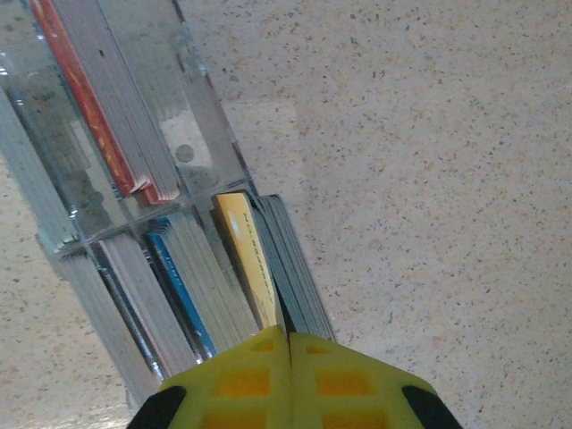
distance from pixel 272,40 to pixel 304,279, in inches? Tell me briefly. Between pixel 272,40 and pixel 304,279, the distance is 6.8 inches.
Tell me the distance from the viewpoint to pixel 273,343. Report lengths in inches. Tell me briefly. The camera sees pixel 273,343 at a depth of 3.2 inches.
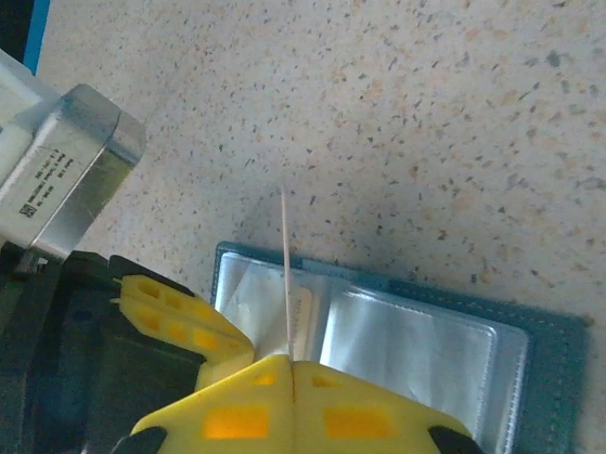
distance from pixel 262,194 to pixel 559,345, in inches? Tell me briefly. Between pixel 262,194 and pixel 559,345, the distance is 5.2 inches.
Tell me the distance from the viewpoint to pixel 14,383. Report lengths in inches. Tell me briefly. The camera sees pixel 14,383 at a depth of 4.0 inches.
